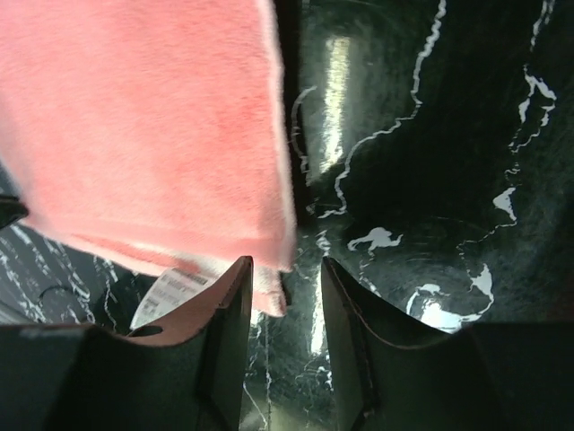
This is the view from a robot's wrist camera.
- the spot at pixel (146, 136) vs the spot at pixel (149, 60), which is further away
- The spot at pixel (146, 136).
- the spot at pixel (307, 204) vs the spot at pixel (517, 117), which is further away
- The spot at pixel (307, 204).
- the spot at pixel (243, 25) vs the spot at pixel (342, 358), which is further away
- The spot at pixel (243, 25).
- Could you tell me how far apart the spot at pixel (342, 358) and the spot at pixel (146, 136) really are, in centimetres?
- Approximately 13 centimetres.
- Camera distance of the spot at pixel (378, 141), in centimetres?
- Approximately 12 centimetres.
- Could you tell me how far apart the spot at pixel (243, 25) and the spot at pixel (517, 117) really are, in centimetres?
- Approximately 9 centimetres.
